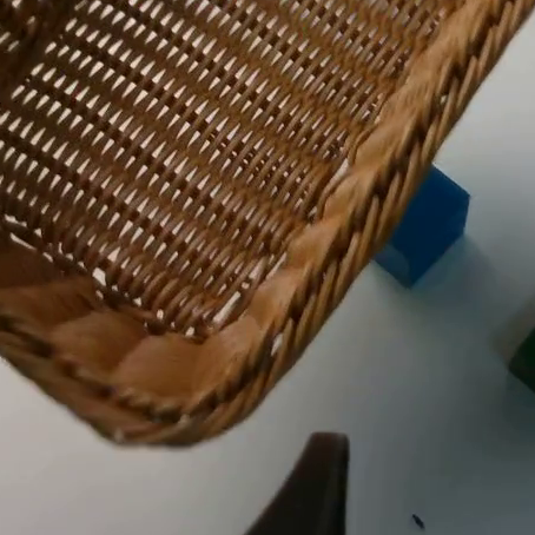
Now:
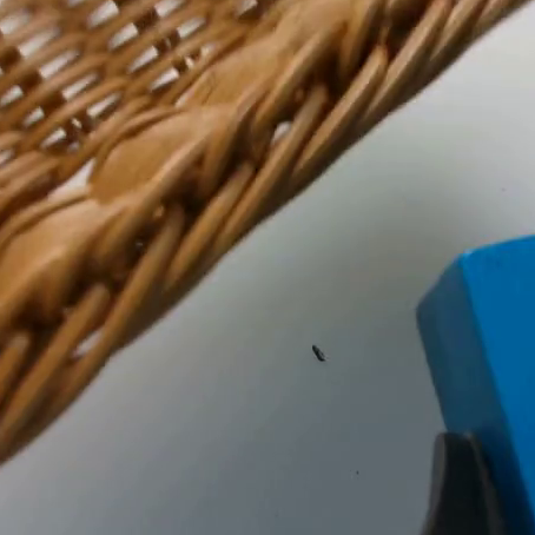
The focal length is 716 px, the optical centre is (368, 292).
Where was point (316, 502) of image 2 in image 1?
[382, 329]
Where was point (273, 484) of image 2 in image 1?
[354, 326]
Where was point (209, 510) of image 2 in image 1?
[321, 349]
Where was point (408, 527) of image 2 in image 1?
[441, 330]
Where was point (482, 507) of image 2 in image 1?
on the gripper
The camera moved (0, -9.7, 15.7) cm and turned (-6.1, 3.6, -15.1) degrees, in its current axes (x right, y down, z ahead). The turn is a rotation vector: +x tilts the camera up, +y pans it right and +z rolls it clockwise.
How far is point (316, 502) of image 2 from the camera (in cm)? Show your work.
In image 1: (382, 329)
Lens distortion: small
Without the rotation = (382, 329) rotated by (6.1, -3.6, 15.1) degrees = (337, 250)
Parallax in y = 250 - 502 = -252 px
Pixels from centre = 250 - 292 = -42 px
Depth = (focal length × move down - pixels from centre × move ahead) / parallax = (716 × (-9.7) - (-42) × 15.7) / (-252) = (-6945.2 - (-659.4)) / (-252) = -6285.8 / (-252) = 24.9 cm
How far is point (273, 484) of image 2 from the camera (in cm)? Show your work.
In image 1: (354, 326)
Lens distortion: small
Without the rotation = (354, 326) rotated by (6.1, -3.6, 15.1) degrees = (311, 240)
Parallax in y = 240 - 484 = -244 px
Pixels from centre = 240 - 292 = -52 px
Depth = (focal length × move down - pixels from centre × move ahead) / parallax = (716 × (-9.7) - (-52) × 15.7) / (-244) = (-6945.2 - (-816.4)) / (-244) = -6128.8 / (-244) = 25.1 cm
